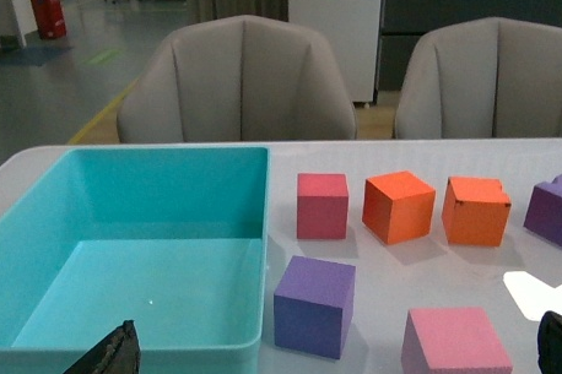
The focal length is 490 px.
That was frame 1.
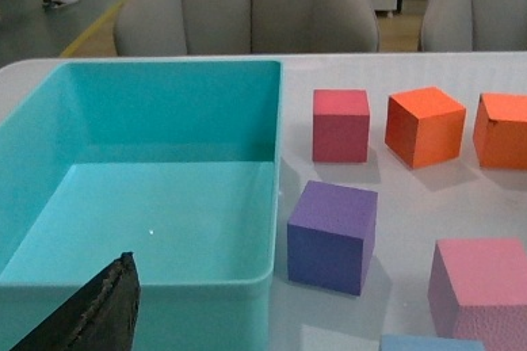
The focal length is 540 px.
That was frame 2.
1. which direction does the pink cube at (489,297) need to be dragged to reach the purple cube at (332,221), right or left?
Left.
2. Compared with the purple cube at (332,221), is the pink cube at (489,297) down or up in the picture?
Down.
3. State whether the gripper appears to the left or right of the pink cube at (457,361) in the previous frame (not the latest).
Left.
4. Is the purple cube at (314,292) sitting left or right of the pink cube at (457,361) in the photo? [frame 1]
Left.
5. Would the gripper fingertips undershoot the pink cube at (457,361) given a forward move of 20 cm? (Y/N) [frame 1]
N.
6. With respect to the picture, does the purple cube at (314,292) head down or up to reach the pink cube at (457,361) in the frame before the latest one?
Down.
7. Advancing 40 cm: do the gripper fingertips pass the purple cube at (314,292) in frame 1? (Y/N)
Y.
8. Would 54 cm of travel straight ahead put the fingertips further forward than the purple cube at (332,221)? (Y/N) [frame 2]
Y.
